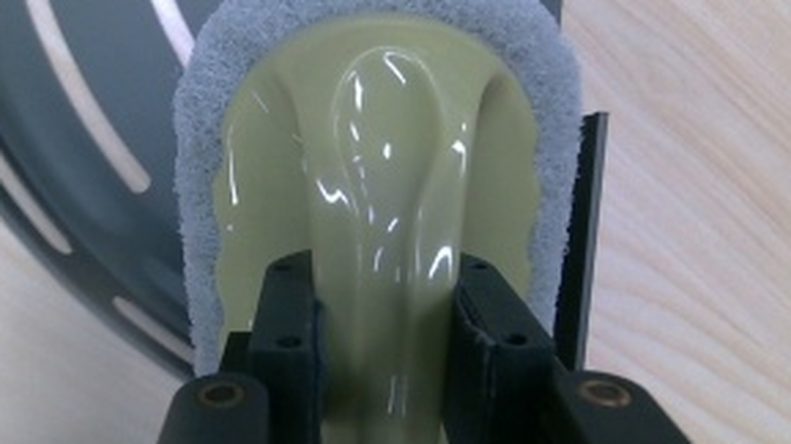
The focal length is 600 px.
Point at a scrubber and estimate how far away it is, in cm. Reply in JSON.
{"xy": [376, 100], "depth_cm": 8.7}
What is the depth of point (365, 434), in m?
0.093
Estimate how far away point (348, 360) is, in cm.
9.1
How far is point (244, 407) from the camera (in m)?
0.069
